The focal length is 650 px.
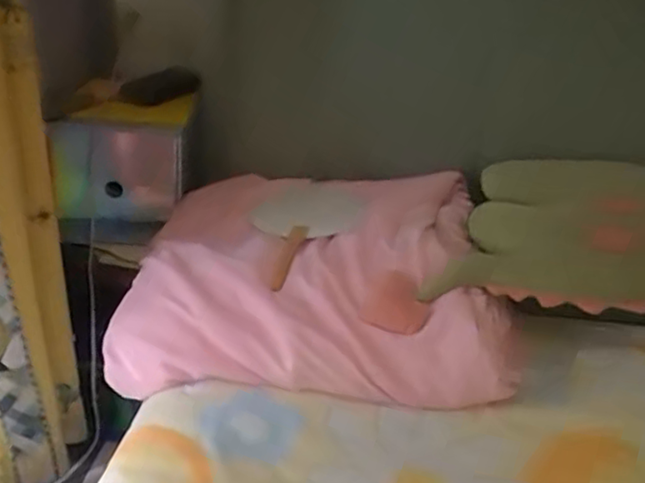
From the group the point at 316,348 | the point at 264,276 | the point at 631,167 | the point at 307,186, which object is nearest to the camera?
the point at 316,348

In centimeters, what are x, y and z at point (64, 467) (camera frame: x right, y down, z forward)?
(-48.7, 42.8, 122.4)

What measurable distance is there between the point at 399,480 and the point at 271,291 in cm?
29.9

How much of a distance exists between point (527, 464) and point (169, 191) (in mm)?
804

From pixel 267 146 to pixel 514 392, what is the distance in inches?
25.22

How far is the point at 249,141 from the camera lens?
1.257 metres

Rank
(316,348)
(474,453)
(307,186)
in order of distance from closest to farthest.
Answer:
(474,453)
(316,348)
(307,186)

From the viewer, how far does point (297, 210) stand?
1.050 metres

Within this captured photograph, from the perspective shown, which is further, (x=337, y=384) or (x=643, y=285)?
(x=643, y=285)

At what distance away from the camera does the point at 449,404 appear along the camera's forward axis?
0.814 meters

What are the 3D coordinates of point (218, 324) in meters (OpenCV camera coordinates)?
(-0.137, 0.110, 0.858)

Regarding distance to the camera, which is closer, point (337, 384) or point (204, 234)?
point (337, 384)

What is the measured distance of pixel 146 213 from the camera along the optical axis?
1266mm

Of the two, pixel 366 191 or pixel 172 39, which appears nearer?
pixel 366 191

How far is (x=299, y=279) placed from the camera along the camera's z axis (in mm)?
892

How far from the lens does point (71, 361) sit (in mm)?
1190

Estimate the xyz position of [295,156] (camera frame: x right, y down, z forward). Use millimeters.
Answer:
(-49, -152, 1165)

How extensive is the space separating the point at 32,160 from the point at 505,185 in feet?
2.425

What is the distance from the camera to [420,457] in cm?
73.5

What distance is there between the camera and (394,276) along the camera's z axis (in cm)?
88.2

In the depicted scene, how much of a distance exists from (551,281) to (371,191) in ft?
1.143

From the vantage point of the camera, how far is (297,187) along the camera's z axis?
3.665 feet

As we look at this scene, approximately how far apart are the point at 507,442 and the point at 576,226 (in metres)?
0.371
